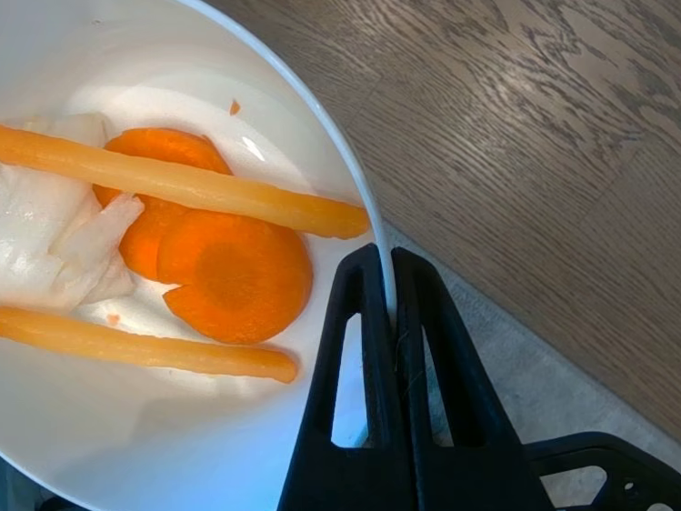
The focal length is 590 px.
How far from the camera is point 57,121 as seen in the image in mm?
145

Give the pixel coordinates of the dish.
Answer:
(27,393)

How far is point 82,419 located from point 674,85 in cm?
75.5

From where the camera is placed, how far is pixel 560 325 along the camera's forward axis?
2.452 ft

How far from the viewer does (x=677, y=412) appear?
740mm

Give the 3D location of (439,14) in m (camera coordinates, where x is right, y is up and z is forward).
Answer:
(0.120, 0.292, 0.724)

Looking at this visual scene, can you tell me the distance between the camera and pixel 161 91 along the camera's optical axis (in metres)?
0.145

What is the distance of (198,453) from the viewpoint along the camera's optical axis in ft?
0.508

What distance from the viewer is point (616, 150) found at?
0.715 meters

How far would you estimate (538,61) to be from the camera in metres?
0.715

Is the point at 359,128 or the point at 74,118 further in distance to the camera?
the point at 359,128

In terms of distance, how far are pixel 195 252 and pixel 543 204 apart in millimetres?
657

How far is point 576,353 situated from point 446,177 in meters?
0.282

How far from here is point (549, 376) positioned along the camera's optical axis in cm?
75.6

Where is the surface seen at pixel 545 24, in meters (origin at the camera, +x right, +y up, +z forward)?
(0.244, 0.275, 0.709)

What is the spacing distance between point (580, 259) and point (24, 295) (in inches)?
27.64

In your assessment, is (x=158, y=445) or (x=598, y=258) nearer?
(x=158, y=445)

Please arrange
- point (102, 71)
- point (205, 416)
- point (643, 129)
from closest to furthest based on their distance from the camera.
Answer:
point (102, 71), point (205, 416), point (643, 129)
